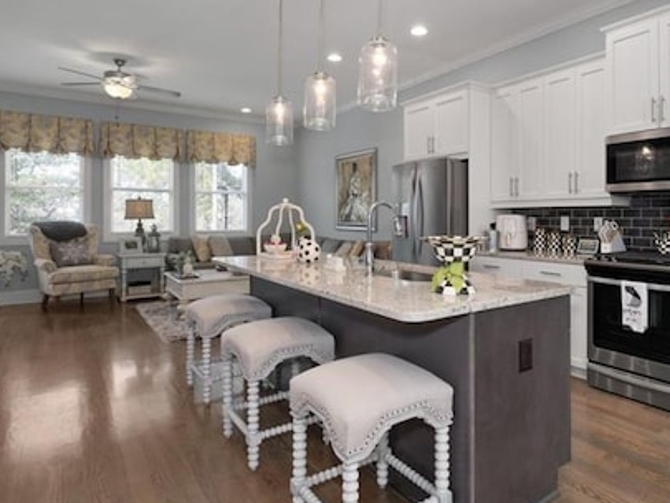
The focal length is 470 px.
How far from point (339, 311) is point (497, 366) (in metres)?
1.00

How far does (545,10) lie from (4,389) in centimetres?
486

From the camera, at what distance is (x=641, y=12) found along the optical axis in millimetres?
3074

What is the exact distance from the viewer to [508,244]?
157 inches

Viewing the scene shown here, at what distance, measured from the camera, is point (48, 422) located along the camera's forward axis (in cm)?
304

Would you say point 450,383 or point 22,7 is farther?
point 22,7

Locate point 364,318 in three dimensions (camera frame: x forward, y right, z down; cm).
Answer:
(233, 16, 32)

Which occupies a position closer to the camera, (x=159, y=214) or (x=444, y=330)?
(x=444, y=330)

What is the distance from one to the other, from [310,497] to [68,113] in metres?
6.89

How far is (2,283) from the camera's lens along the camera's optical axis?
6822 mm

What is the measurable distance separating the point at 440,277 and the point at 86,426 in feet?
7.49

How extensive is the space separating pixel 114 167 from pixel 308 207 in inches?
116

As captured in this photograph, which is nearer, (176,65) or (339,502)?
(339,502)

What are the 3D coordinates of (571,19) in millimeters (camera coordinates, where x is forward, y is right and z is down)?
(3555, 1966, -1931)

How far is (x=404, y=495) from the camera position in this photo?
2078 millimetres

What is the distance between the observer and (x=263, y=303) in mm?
3226

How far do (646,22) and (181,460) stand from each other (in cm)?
373

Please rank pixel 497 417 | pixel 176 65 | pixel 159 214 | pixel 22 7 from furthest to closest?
pixel 159 214 > pixel 176 65 > pixel 22 7 > pixel 497 417

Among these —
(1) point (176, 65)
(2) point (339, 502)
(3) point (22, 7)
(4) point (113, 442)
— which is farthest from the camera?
(1) point (176, 65)

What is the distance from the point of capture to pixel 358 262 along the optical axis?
3.19 m

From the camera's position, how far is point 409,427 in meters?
2.05

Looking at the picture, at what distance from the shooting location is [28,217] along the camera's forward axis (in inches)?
274

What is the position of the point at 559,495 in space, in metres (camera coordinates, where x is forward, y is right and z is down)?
(1.97, 0.96, 1.03)
